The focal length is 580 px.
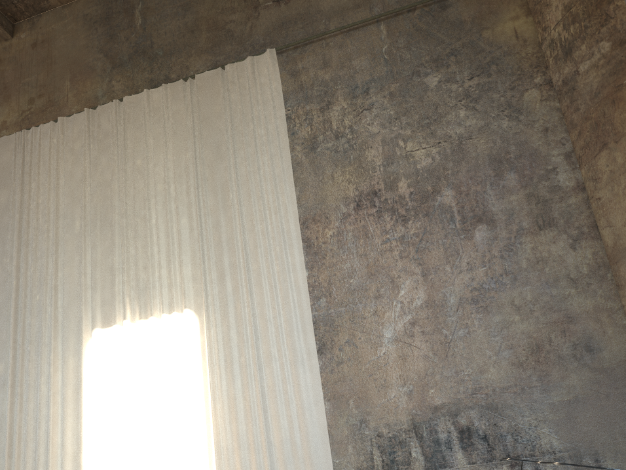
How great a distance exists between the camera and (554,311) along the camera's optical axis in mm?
7387

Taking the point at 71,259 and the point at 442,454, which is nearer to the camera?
the point at 442,454

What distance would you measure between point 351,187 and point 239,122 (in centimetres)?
229

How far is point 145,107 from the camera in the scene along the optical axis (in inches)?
412

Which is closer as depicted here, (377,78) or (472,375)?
(472,375)

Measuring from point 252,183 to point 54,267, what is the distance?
12.1ft

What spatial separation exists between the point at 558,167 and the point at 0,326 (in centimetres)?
907

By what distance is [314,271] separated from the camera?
28.0ft

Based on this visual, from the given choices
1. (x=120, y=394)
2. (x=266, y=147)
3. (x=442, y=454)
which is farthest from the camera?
(x=266, y=147)

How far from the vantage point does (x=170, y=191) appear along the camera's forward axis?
31.5ft

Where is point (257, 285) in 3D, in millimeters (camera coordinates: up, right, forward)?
(-751, -833, 8536)

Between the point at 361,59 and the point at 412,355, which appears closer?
the point at 412,355

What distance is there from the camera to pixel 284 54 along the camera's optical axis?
33.6ft

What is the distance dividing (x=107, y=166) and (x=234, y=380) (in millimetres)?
4602

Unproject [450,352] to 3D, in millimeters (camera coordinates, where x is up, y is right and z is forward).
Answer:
(-1559, 1831, 7523)

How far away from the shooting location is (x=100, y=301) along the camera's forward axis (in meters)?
9.15

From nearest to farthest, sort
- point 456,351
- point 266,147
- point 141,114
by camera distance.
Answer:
point 456,351 → point 266,147 → point 141,114

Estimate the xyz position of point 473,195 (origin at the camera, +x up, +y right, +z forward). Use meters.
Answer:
(0.55, 2.26, 8.32)

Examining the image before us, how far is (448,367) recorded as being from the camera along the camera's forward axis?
294 inches

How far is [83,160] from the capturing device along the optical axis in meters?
10.4

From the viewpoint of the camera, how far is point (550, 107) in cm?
852

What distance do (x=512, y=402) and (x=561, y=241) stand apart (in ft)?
7.35

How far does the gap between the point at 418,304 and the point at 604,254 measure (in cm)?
245
